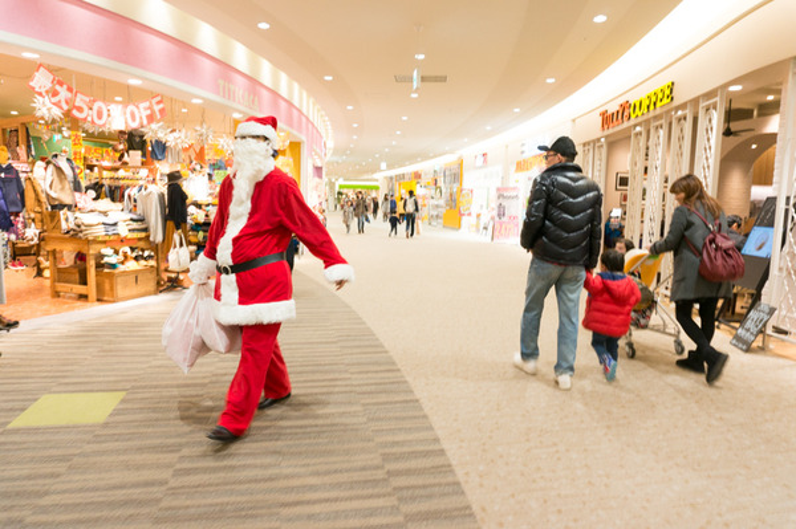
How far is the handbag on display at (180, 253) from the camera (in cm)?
344.5
